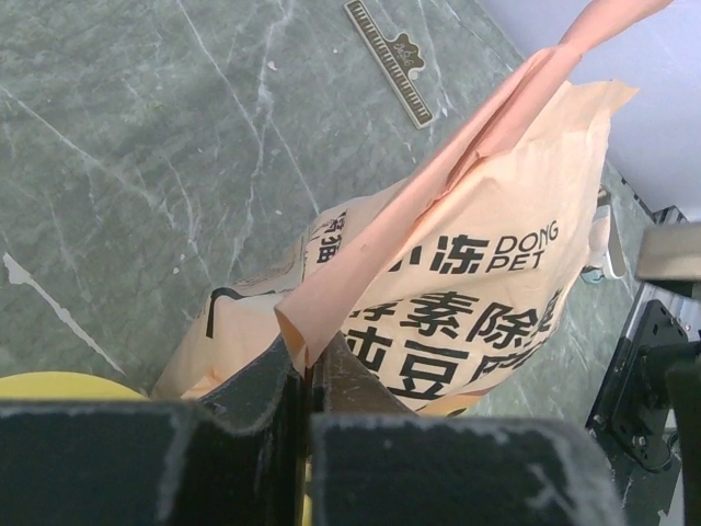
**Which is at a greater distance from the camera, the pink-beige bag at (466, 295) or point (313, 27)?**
Point (313, 27) is the more distant one.

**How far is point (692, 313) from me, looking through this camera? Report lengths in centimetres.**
Maybe 62.0 centimetres.

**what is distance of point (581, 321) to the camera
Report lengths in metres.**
Roughly 0.511 metres from the viewpoint.

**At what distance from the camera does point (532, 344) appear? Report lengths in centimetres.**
Roughly 18.2 centimetres from the viewpoint.

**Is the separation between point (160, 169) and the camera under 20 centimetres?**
nope

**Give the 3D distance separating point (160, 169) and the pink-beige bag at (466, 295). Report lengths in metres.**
The distance is about 0.262 metres.

